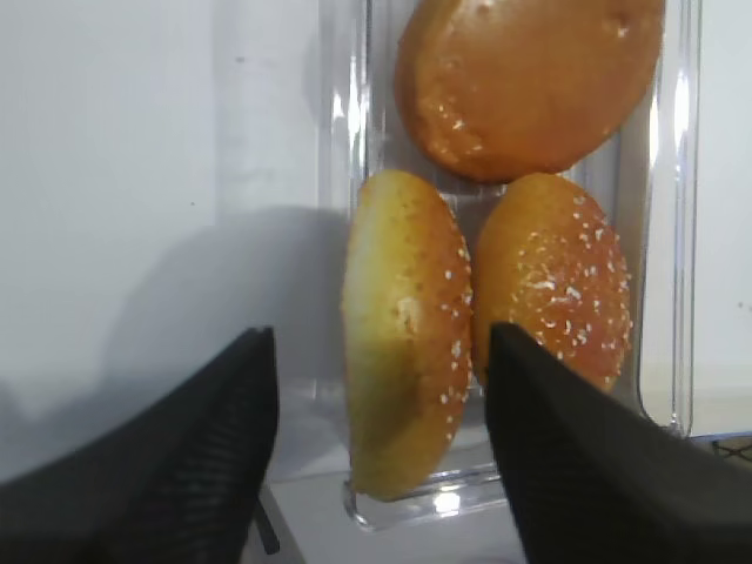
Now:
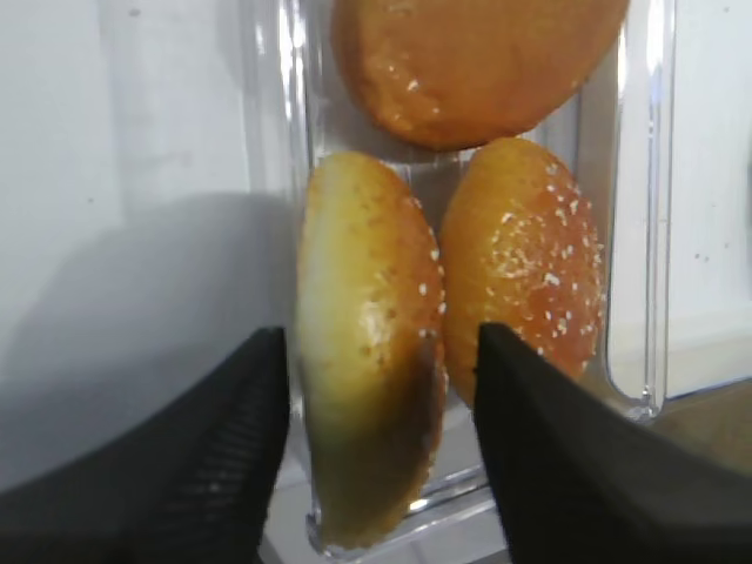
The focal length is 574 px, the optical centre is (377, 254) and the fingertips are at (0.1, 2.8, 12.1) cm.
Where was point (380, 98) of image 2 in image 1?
[429, 132]
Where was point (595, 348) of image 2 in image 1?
[620, 368]
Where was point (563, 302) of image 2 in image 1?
[584, 315]
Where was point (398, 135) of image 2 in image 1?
[445, 166]
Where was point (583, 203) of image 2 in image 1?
[610, 234]
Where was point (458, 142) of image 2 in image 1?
[499, 176]
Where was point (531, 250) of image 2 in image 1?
[555, 266]
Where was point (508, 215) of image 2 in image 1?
[534, 234]
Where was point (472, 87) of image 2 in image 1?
[511, 129]
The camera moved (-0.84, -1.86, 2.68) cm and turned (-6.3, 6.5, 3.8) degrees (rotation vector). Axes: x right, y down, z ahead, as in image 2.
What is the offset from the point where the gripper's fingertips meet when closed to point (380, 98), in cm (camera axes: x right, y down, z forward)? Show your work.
In image 1: (429, 132)
Lens distortion: small
Corrected for the turn = (429, 132) rotated by (6.3, -6.5, -3.8) degrees = (354, 64)
Parallax in y = 64 - 98 = -34 px
Pixels from centre = 64 - 254 = -190 px
Depth = (focal length * move down - pixels from centre * move ahead) / parallax = (574 * (-1.86) - (-190) * 2.68) / (-34) = (-1067.64 - (-509.2)) / (-34) = -558.44 / (-34) = 16.4 cm
Right of the camera = (x - centre x) * depth / focal length = (380 - 377) * 16.4 / 574 = 0.1 cm
Down from the camera = (y - centre y) * depth / focal length = (98 - 254) * 16.4 / 574 = -4.5 cm
Offset = (right, down, depth) - fingertips = (0.1, -4.5, 16.4) - (0.1, 2.8, 12.1) = (0.0, -7.3, 4.3) cm
Between the fingers? no
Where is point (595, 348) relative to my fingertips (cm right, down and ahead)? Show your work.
In image 1: (620, 368)
Lens distortion: small
Corrected for the turn = (620, 368) rotated by (6.3, -6.5, -3.8) degrees = (548, 287)
Parallax in y = 287 - 348 = -61 px
Pixels from centre = 287 - 254 = 33 px
Depth = (focal length * move down - pixels from centre * move ahead) / parallax = (574 * (-1.86) - 33 * 2.68) / (-61) = (-1067.64 - 88.44) / (-61) = -1156.08 / (-61) = 19.0 cm
Right of the camera = (x - centre x) * depth / focal length = (595 - 377) * 19.0 / 574 = 7.2 cm
Down from the camera = (y - centre y) * depth / focal length = (348 - 254) * 19.0 / 574 = 3.1 cm
Offset = (right, down, depth) - fingertips = (7.2, 3.1, 19.0) - (0.1, 2.8, 12.1) = (7.1, 0.3, 6.9) cm
Between the fingers? no
